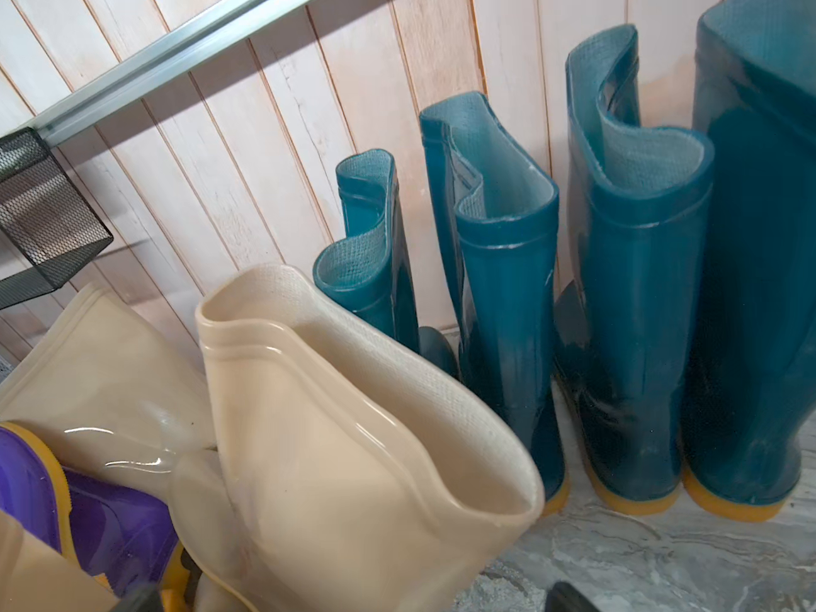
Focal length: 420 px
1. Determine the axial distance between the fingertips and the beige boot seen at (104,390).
29.9 cm
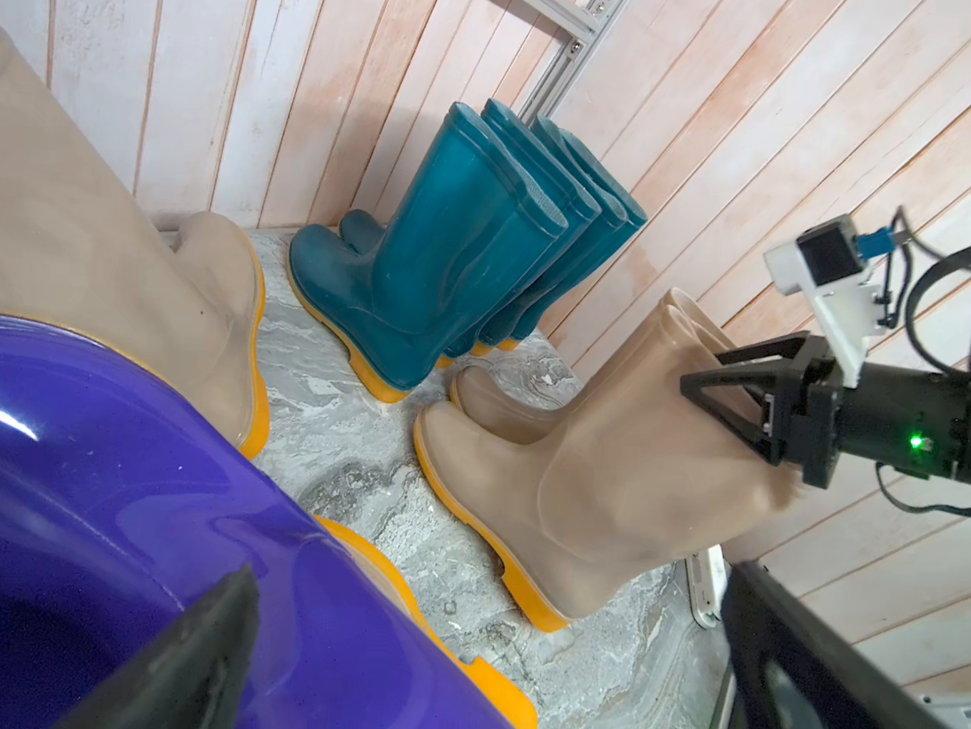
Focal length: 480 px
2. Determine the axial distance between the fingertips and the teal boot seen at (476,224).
36.6 cm
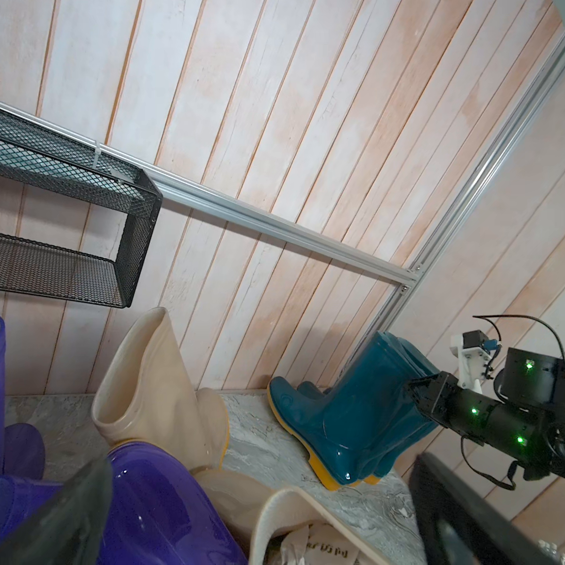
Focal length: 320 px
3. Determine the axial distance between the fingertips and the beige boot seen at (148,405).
16.4 cm
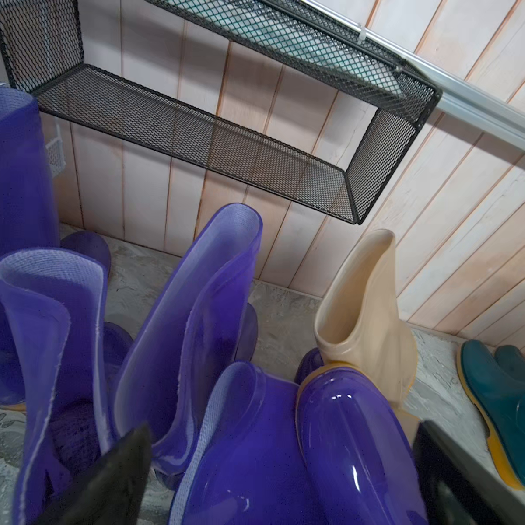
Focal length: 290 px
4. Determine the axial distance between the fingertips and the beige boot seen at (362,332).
14.3 cm
